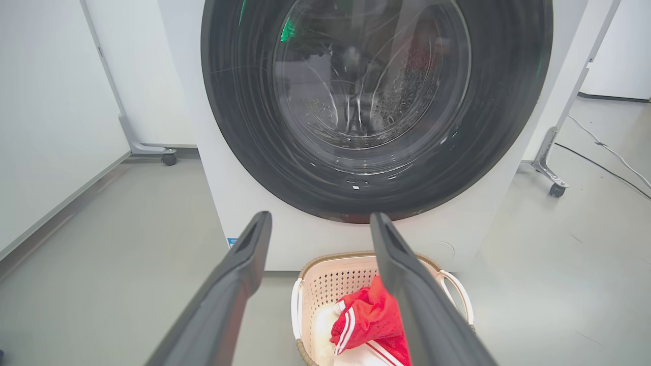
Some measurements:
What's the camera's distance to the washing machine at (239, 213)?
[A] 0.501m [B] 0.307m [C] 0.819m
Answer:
[A] 0.501m
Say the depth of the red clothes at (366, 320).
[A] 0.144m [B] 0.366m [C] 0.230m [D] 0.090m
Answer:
[B] 0.366m
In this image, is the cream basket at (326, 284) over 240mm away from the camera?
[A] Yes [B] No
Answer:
[A] Yes
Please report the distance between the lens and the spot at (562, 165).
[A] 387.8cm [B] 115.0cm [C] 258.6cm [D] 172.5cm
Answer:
[B] 115.0cm
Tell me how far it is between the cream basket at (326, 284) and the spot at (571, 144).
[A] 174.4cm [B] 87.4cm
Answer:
[A] 174.4cm
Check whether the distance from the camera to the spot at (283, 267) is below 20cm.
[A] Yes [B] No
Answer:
[B] No
